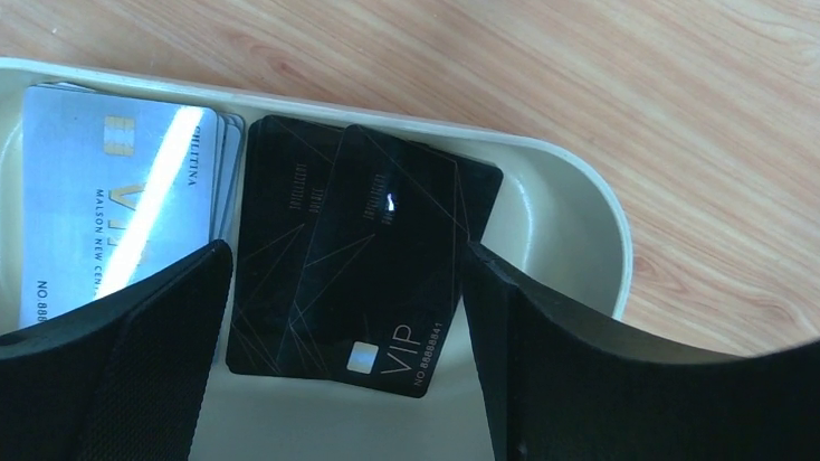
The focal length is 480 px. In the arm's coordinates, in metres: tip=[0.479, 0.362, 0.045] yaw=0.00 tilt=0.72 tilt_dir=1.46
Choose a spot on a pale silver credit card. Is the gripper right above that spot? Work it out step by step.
Pale silver credit card: at (121, 152)
Spot straight below the gripper: (344, 246)
Gap right in the image ≈ -0.067 m
Gap up in the image ≈ 0.030 m
Image right, in the arm's axes = (cos(yaw), sin(yaw)) = (cos(0.00), sin(0.00)) = (1.000, 0.000)
Image up, in the arm's axes = (-sin(yaw), cos(yaw)) = (0.000, 1.000)
Move = gap right * image right + gap up * image up = -0.067 * (1.000, 0.000) + 0.030 * (0.000, 1.000) = (-0.067, 0.030) m
Goal = tip + move = (0.479, 0.362) + (-0.067, 0.030) = (0.412, 0.392) m
Length of the move = sqrt((-0.067)^2 + 0.030^2) = 0.073 m
Lined up (within 0.02 m)? 0.073 >= 0.02, so no
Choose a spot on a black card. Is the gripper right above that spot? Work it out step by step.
Black card: at (403, 212)
Spot straight below the gripper: (344, 246)
Gap right in the image ≈ 0.019 m
Gap up in the image ≈ 0.011 m
Image right, in the arm's axes = (cos(yaw), sin(yaw)) = (cos(0.00), sin(0.00)) = (1.000, 0.000)
Image up, in the arm's axes = (-sin(yaw), cos(yaw)) = (0.000, 1.000)
Move = gap right * image right + gap up * image up = 0.019 * (1.000, 0.000) + 0.011 * (0.000, 1.000) = (0.019, 0.011) m
Goal = tip + move = (0.479, 0.362) + (0.019, 0.011) = (0.498, 0.373) m
Length of the move = sqrt(0.019^2 + 0.011^2) = 0.022 m
Lined up (within 0.02 m)? 0.022 >= 0.02, so no
